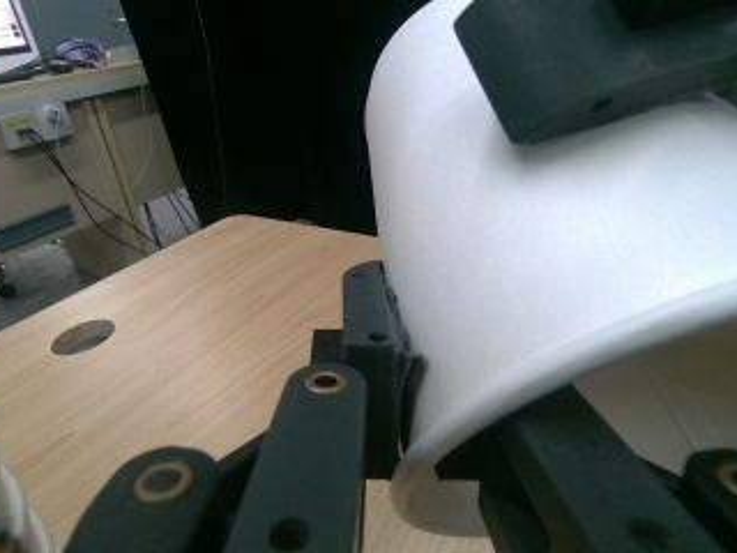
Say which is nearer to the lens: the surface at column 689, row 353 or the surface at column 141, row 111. The surface at column 689, row 353.
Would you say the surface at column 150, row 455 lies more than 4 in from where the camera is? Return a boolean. False
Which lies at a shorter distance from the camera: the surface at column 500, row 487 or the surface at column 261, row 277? The surface at column 500, row 487.
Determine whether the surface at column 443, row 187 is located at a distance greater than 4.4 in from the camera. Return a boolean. False
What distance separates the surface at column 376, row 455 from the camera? Approximately 3.2 in.
